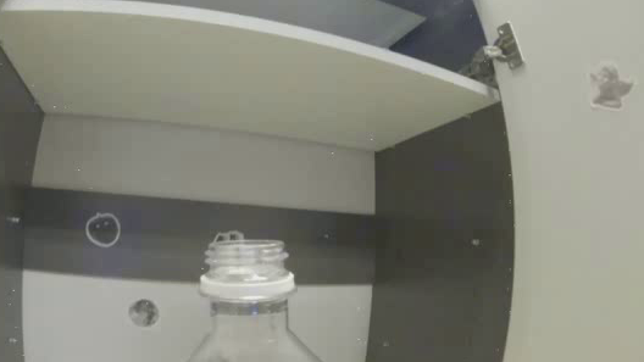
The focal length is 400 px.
Input: Guess how far the surface at (371, 55) is from the lens. I need it in meters. A rough figure will do.
Output: Depth: 0.35 meters.
Input: What's the range from the camera to the surface at (206, 202)? I need it in meters. A rough figure will do.
Output: Its depth is about 0.48 meters.
Input: Find a shelf and give the pixel. Not visible? Then just say None.
Output: (239, 66)
